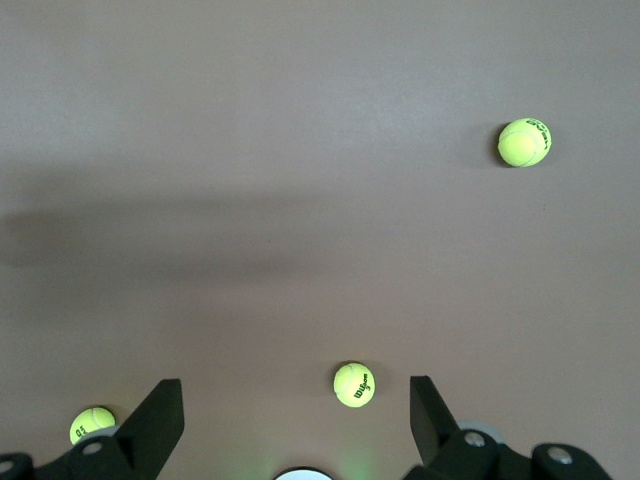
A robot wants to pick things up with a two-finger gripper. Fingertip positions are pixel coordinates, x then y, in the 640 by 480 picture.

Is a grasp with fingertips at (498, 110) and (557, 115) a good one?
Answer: No

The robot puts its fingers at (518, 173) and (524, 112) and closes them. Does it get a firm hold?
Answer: Yes

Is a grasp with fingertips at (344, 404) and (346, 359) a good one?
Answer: Yes

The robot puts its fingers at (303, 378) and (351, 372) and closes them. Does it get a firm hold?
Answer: No

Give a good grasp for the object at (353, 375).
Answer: [[328, 384], [379, 380]]

